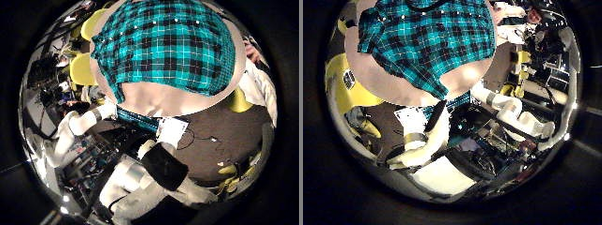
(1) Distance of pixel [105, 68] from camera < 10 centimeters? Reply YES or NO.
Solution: NO
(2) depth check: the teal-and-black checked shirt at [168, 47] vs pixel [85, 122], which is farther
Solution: pixel [85, 122]
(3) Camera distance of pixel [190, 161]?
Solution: roughly 126.6 centimeters
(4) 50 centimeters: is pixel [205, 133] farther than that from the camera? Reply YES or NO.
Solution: YES
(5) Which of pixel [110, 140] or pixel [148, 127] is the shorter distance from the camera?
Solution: pixel [110, 140]
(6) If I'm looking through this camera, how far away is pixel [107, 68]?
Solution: roughly 29.3 centimeters
